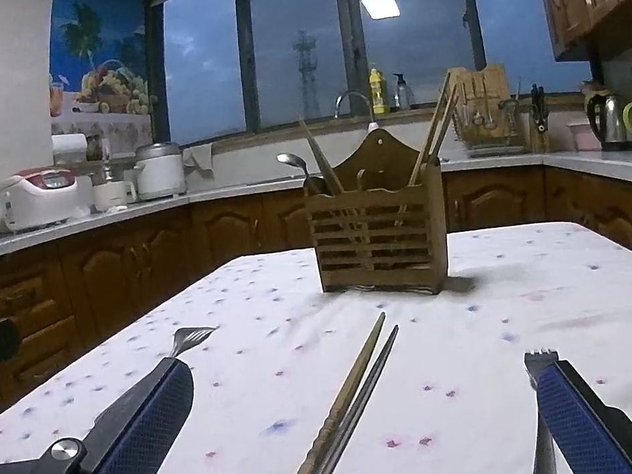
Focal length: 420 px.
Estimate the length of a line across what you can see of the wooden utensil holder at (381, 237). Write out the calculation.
Actual span ≈ 18.3 cm
Opposite edges: (371, 132), (378, 288)
Apparent span = √((378 − 371)² + (288 − 132)²) = 156 px
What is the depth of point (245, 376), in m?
0.294
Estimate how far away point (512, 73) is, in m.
1.892
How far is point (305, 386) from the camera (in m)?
0.271
